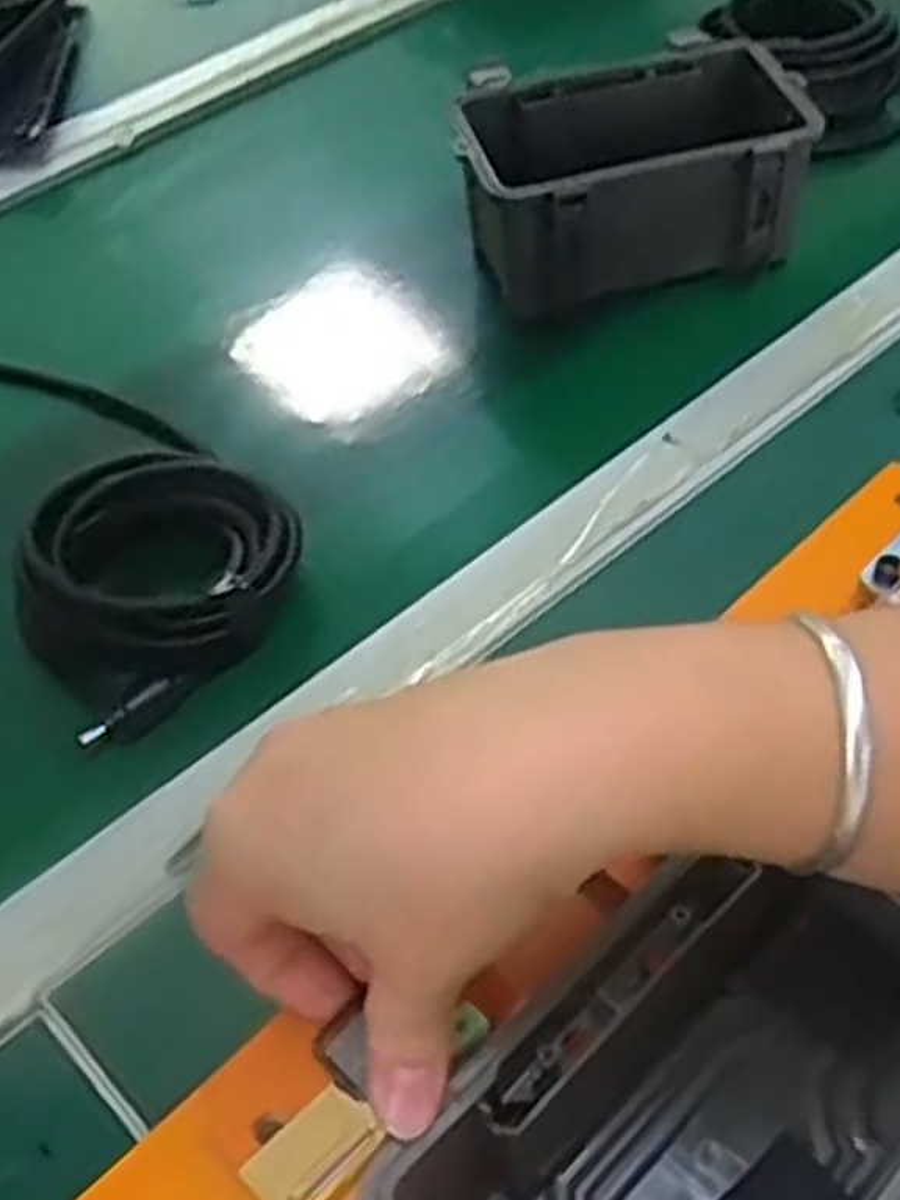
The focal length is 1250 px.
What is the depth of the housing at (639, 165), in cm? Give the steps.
Edges: (466, 189), (823, 131)
True size ≈ 19.0 cm
Apparent size = √((823 - 466)² + (189 - 131)²) = 362 px
Depth = focal length × true size / apparent size = 1250 × 19.0 / 362 = 65.6 cm
